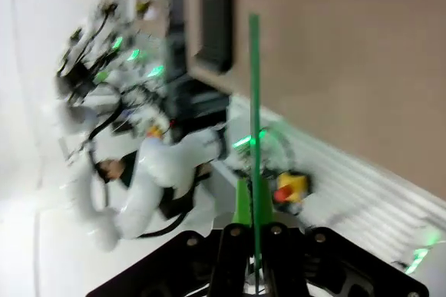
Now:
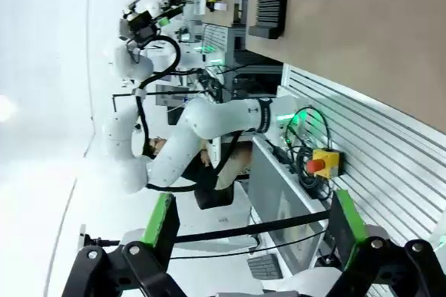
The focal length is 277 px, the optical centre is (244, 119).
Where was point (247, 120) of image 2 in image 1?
[204, 154]
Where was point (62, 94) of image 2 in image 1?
[3, 125]
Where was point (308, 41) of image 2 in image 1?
[262, 79]
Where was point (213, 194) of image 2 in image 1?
[172, 202]
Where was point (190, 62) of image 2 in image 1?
[127, 79]
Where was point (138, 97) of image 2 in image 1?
[89, 152]
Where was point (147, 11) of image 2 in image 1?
[81, 63]
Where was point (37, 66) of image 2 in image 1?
out of view
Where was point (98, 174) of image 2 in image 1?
[56, 201]
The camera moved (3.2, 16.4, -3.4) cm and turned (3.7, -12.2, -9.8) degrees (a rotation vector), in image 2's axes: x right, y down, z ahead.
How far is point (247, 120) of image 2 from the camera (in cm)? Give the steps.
In image 1: (204, 154)
Lens distortion: small
With the camera's turn undone = (204, 154) rotated by (-3.7, 12.2, 9.8) degrees = (256, 170)
Disparity in y = 170 - 120 = 50 px
Pixels from centre = 170 - 119 = 51 px
Depth = (focal length * move down - pixels from centre * move ahead) / disparity = (277 * 16.4 - 51 * (-3.4)) / 50 = (4542.8 - (-173.4)) / 50 = 4716.2 / 50 = 94.3 cm
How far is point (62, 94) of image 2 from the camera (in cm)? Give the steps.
In image 1: (3, 125)
Lens distortion: too large to triangulate
Depth by eye ≈ 432.4 cm
